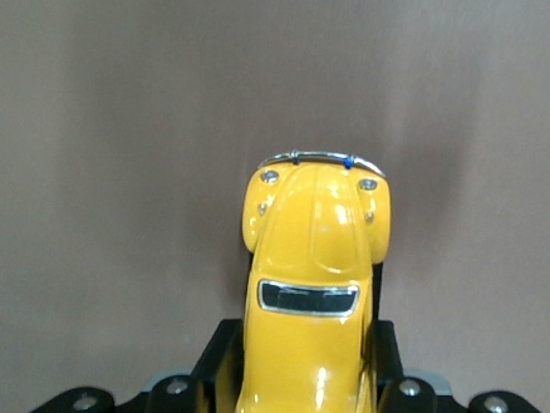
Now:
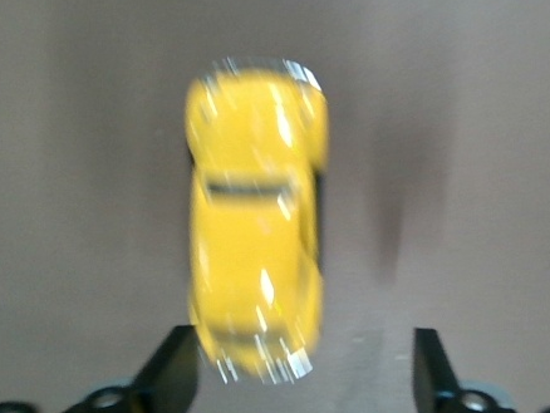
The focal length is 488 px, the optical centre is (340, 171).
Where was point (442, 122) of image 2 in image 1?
[478, 335]
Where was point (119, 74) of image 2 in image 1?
[146, 286]
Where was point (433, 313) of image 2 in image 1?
out of view
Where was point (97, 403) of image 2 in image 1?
on the gripper
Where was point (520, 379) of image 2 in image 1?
out of view
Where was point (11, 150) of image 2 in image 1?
[37, 357]
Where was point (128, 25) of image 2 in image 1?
[155, 238]
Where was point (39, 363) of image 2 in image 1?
out of view
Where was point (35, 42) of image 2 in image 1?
[62, 253]
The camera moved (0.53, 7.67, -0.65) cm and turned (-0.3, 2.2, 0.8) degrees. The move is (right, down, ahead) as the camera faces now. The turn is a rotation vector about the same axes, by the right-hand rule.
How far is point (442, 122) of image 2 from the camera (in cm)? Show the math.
In image 1: (478, 335)
Lens distortion: small
Without the rotation = (478, 335) rotated by (0.3, -2.2, -0.8) degrees = (460, 329)
Shift in y = 329 - 122 = 207 px
Pixels from centre = 329 - 171 = 158 px
Depth = (focal length · move down - pixels from centre · move ahead) / shift = (488 · 7.67 - 158 · (-0.65)) / 207 = (3742.96 - (-102.7)) / 207 = 3845.66 / 207 = 18.6 cm
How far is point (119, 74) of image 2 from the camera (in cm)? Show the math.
In image 1: (146, 286)
Lens distortion: small
Without the rotation = (146, 286) rotated by (0.3, -2.2, -0.8) degrees = (126, 288)
Shift in y = 288 - 74 = 214 px
Pixels from centre = 288 - 171 = 117 px
Depth = (focal length · move down - pixels from centre · move ahead) / shift = (488 · 7.67 - 117 · (-0.65)) / 214 = (3742.96 - (-76.05)) / 214 = 3819.01 / 214 = 17.8 cm
